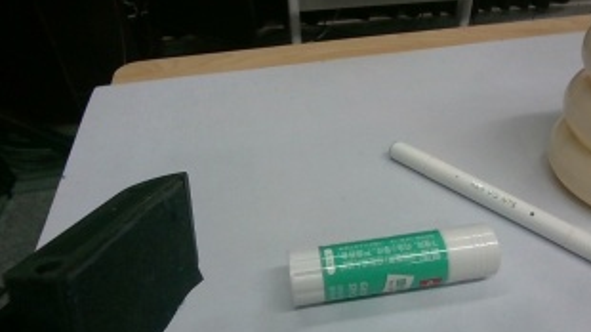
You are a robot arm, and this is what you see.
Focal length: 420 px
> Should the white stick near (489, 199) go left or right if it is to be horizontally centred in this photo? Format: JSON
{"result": "left"}
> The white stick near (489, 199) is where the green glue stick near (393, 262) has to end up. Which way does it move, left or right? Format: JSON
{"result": "right"}
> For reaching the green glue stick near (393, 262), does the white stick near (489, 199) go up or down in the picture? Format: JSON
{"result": "down"}
